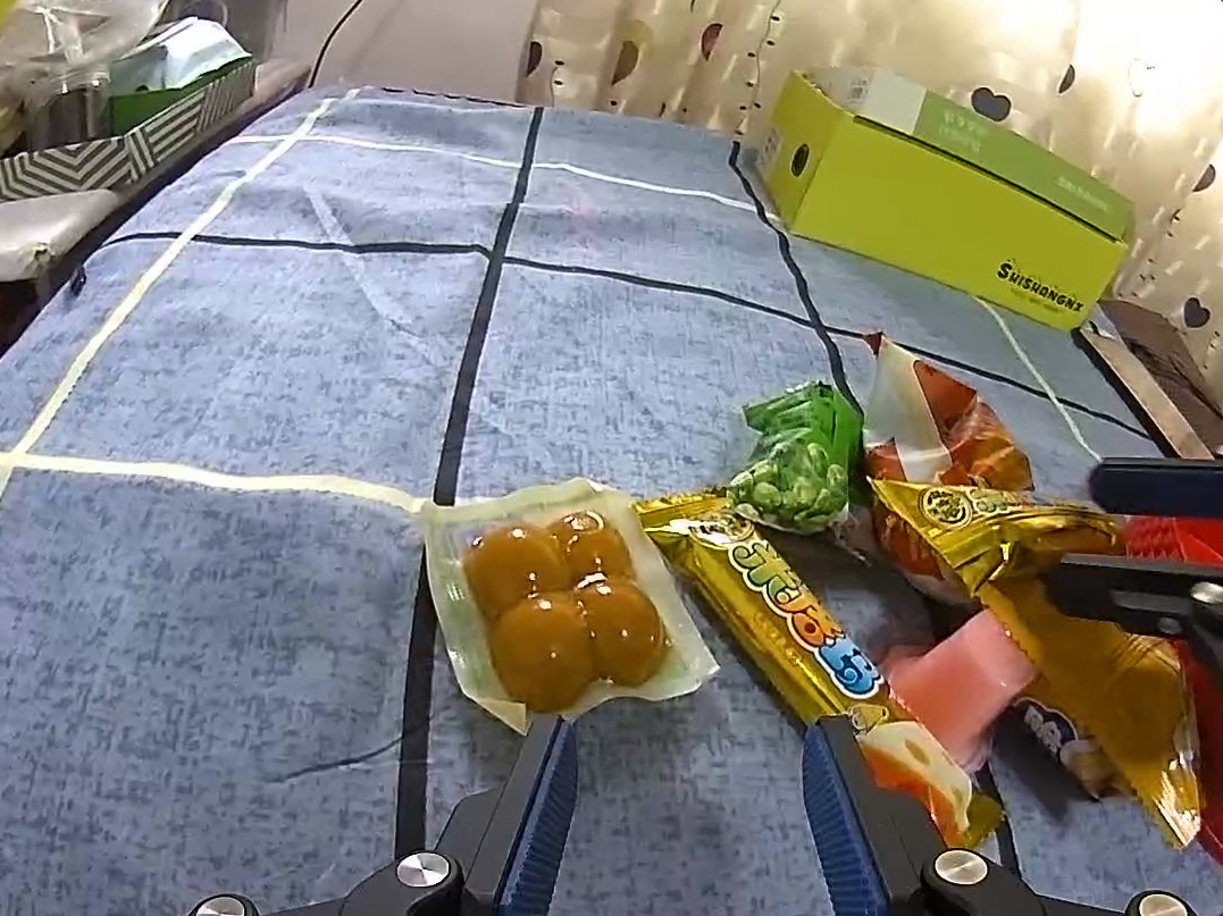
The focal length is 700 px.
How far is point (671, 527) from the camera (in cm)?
20.0
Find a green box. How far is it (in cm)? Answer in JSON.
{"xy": [880, 168], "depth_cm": 38.8}
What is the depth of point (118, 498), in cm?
15.9
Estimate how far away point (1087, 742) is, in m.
0.170
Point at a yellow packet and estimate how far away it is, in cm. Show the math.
Location: (817, 670)
Edge pixels: (781, 697), (850, 638)
Size in pixels = √((850 - 781)² + (697 - 638)²) = 91 px
Actual size ≈ 2.4 cm
Distance = focal length × actual size / size in pixels = 700 × 2.4 / 91 = 18.5 cm
